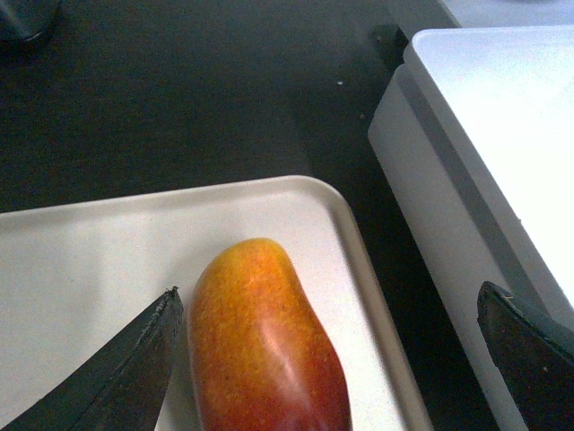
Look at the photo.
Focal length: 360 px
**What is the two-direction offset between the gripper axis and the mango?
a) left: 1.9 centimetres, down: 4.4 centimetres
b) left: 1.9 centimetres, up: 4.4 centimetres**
a)

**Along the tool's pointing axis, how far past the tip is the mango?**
1.3 centimetres.

